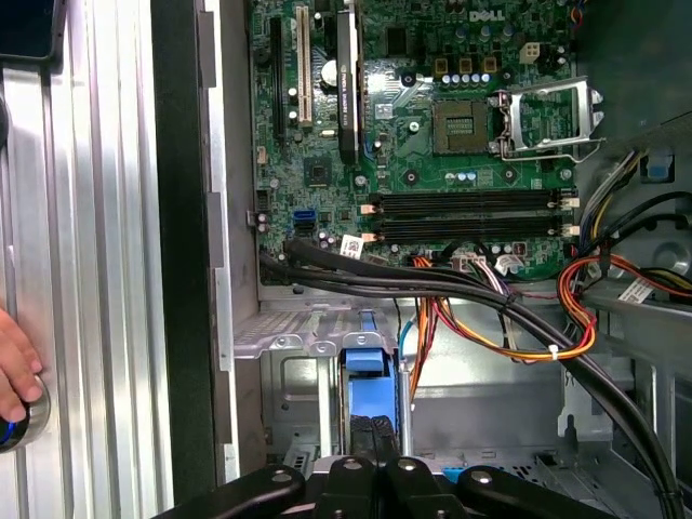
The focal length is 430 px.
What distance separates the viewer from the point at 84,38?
0.346 meters

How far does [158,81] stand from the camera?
0.174m

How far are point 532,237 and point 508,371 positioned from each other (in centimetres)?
11.0

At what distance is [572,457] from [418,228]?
0.220 m

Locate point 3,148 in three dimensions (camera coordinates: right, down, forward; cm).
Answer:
(-28.6, -9.7, 35.4)

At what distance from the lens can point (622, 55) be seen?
27.4 centimetres

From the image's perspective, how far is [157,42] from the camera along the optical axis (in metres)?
0.173

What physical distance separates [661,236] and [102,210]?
0.450 meters

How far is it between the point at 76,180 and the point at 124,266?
0.270 feet

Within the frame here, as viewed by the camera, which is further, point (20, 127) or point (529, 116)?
point (20, 127)

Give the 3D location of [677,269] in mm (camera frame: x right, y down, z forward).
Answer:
(259, 4, 330)

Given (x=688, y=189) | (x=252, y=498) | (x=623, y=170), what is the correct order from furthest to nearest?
(x=688, y=189), (x=623, y=170), (x=252, y=498)

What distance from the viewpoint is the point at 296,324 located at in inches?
10.23

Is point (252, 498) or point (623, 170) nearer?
point (252, 498)

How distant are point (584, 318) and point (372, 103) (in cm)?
21.4

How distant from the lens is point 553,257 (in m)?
0.326

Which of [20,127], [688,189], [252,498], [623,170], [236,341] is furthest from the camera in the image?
[20,127]

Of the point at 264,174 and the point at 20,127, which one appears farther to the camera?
the point at 20,127

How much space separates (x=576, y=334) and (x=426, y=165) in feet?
0.547

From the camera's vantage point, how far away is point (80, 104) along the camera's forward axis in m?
0.349

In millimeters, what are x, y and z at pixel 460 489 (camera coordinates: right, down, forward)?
(29, 57, 107)

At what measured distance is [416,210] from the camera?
12.67 inches

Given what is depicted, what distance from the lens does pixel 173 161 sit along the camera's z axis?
0.175 m
